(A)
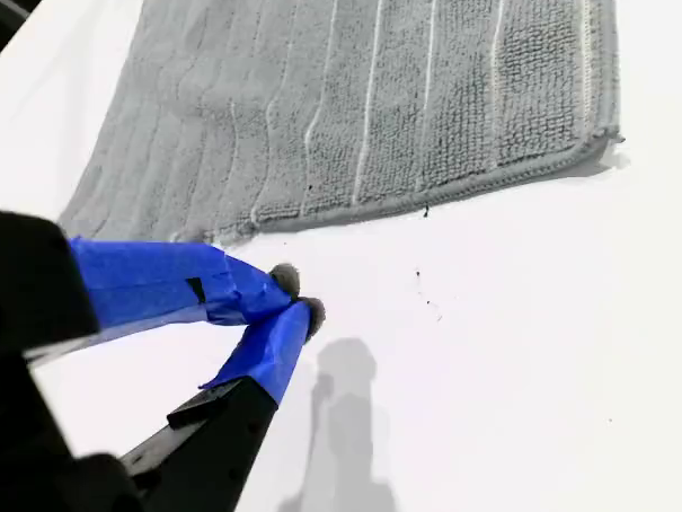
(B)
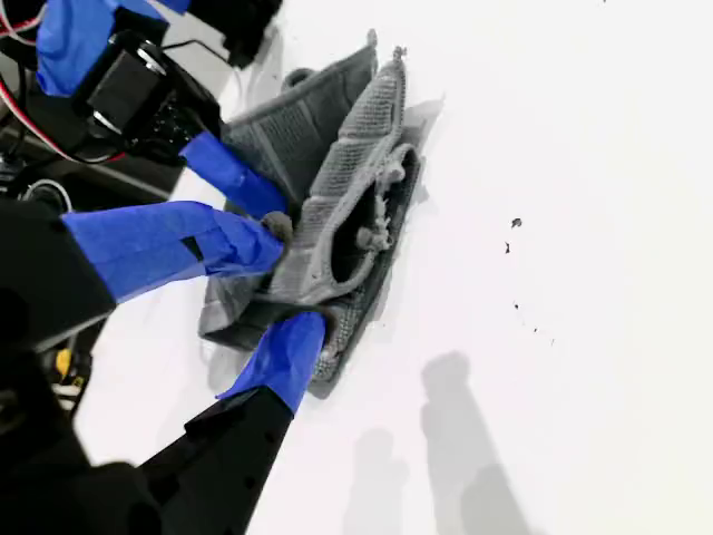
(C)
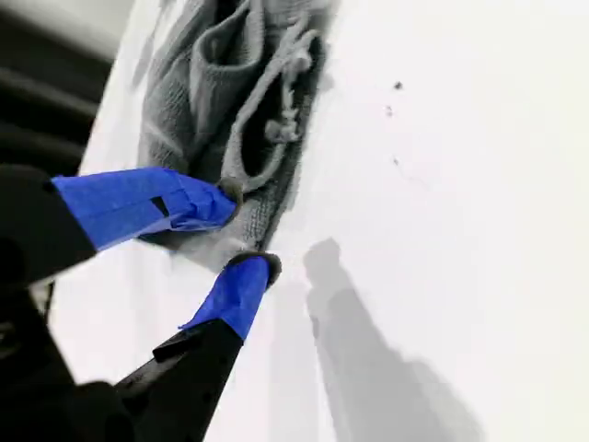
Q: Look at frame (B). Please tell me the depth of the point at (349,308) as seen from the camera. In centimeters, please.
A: 18.0
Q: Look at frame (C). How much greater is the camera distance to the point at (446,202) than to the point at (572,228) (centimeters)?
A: 2.8
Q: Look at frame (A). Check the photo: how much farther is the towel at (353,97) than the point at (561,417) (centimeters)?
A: 8.3
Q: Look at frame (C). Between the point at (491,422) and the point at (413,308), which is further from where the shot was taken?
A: point at (413,308)
